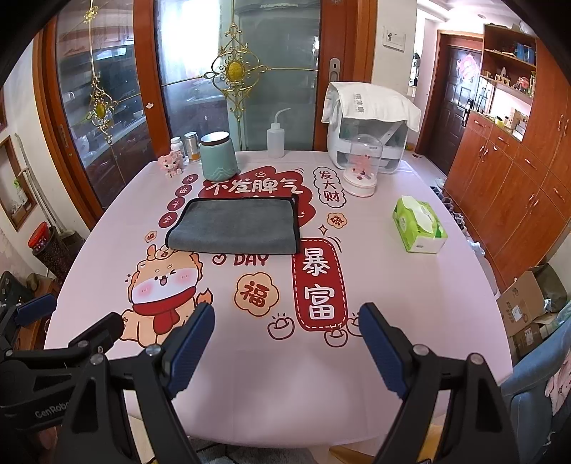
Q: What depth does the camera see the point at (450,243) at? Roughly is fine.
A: Roughly 0.48 meters.
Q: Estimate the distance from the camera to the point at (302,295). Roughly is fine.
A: The point at (302,295) sits about 0.39 meters away.
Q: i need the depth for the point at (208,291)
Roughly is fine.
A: Maybe 0.39 meters.
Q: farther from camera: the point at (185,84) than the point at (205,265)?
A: yes
